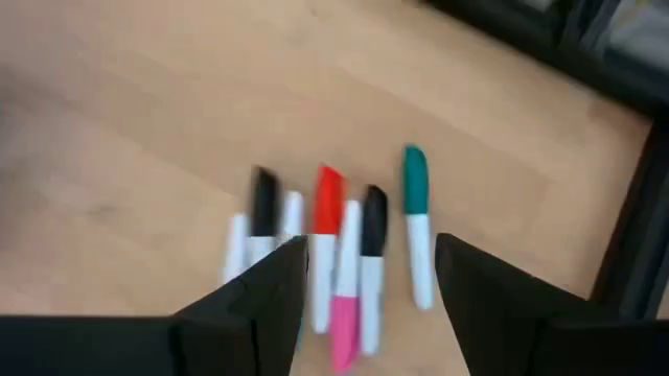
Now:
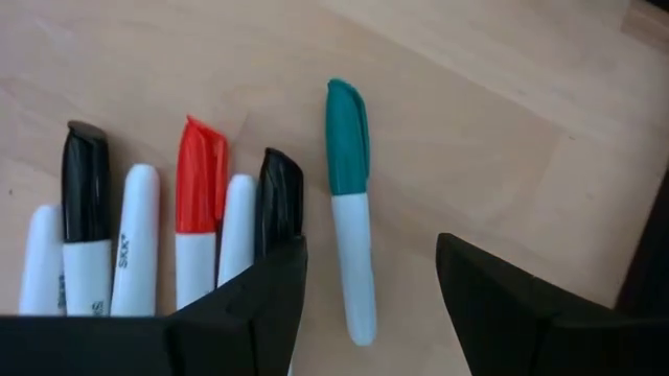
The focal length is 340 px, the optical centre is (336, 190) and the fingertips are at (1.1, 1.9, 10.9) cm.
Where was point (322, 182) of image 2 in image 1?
[399, 206]
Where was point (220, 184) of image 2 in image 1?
[340, 205]
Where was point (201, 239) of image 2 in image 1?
[327, 238]
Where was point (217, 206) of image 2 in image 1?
[338, 219]
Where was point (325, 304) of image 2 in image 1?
[399, 282]
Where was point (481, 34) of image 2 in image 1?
[497, 116]
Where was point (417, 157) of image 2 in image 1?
[461, 192]
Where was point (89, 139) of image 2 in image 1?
[271, 177]
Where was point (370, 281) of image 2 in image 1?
[429, 268]
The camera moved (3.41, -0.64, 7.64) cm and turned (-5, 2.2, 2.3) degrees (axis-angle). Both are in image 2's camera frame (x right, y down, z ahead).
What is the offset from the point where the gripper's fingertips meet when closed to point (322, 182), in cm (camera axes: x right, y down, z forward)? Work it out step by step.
In image 1: (399, 206)
Lens distortion: small
With the camera's turn undone = (399, 206) rotated by (5, -2.2, -2.3) degrees = (386, 174)
Disparity in x = 386 - 322 = 64 px
Pixels from centre = 386 - 336 = 50 px
Depth = (focal length * move right - pixels from centre * move ahead) / disparity = (340 * 3.41 - 50 * 7.64) / 64 = (1159.4 - 382) / 64 = 777.4 / 64 = 12.1 cm
Right of the camera = (x - centre x) * depth / focal length = (322 - 336) * 12.1 / 340 = -0.5 cm
Down from the camera = (y - centre y) * depth / focal length = (182 - 190) * 12.1 / 340 = -0.3 cm
From the fingertips = (right, down, depth) - fingertips = (-0.5, -0.3, 12.1) - (1.1, 1.9, 10.9) = (-1.6, -2.2, 1.2) cm
Is that point where the fingertips would close? no
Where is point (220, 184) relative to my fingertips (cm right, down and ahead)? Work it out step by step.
In image 1: (340, 205)
Lens distortion: small
With the camera's turn undone = (340, 205) rotated by (5, -2.2, -2.3) degrees = (327, 175)
Disparity in x = 327 - 220 = 107 px
Pixels from centre = 327 - 336 = -9 px
Depth = (focal length * move right - pixels from centre * move ahead) / disparity = (340 * 3.41 - (-9) * 7.64) / 107 = (1159.4 - (-68.76)) / 107 = 1228.16 / 107 = 11.5 cm
Right of the camera = (x - centre x) * depth / focal length = (220 - 336) * 11.5 / 340 = -3.9 cm
Down from the camera = (y - centre y) * depth / focal length = (184 - 190) * 11.5 / 340 = -0.2 cm
From the fingertips = (right, down, depth) - fingertips = (-3.9, -0.2, 11.5) - (1.1, 1.9, 10.9) = (-5.0, -2.1, 0.6) cm
Is that point where the fingertips would close? no
